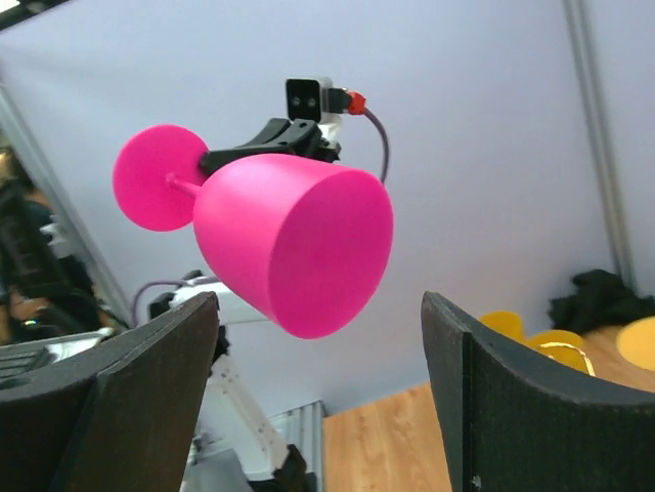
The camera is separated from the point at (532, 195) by 34.6 inches.
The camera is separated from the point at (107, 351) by 3.7 inches.
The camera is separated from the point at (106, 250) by 35.0 inches.
